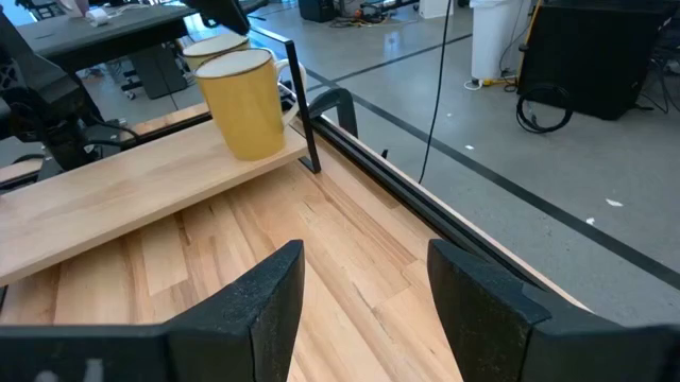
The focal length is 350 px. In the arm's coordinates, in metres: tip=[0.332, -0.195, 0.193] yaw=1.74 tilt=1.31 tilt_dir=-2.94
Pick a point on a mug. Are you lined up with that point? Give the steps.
Mug: pixel (237, 77)
Spot straight below the gripper: below the picture
Offset right in the picture ≈ -0.124 m
Offset up in the picture ≈ 0.303 m
Picture right, in the arm's axes = (cos(yaw), sin(yaw)) = (cos(1.74), sin(1.74)) = (-0.168, 0.986)
Picture up, in the arm's axes = (-sin(yaw), cos(yaw)) = (-0.986, -0.168)
Move = offset right × picture right + offset up × picture up = -0.124 × (-0.168, 0.986) + 0.303 × (-0.986, -0.168) = (-0.278, -0.173) m
Target = tip + move = (0.332, -0.195) + (-0.278, -0.173) = (0.054, -0.368) m
Distance to move = √((-0.278)² + (-0.173)²) = 0.327 m
Lined up (within 0.02 m)? 0.327 ≥ 0.02, so no
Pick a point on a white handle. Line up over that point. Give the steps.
White handle: pixel (282, 63)
Spot straight below the gripper: below the picture
Offset right in the picture ≈ -0.081 m
Offset up in the picture ≈ 0.352 m
Picture right, in the arm's axes = (cos(yaw), sin(yaw)) = (cos(1.74), sin(1.74)) = (-0.168, 0.986)
Picture up, in the arm's axes = (-sin(yaw), cos(yaw)) = (-0.986, -0.168)
Move = offset right × picture right + offset up × picture up = -0.081 × (-0.168, 0.986) + 0.352 × (-0.986, -0.168) = (-0.333, -0.139) m
Target = tip + move = (0.332, -0.195) + (-0.333, -0.139) = (-0.001, -0.334) m
Distance to move = √((-0.333)² + (-0.139)²) = 0.361 m
Lined up before moving (within 0.02 m)? 0.361 ≥ 0.02, so no
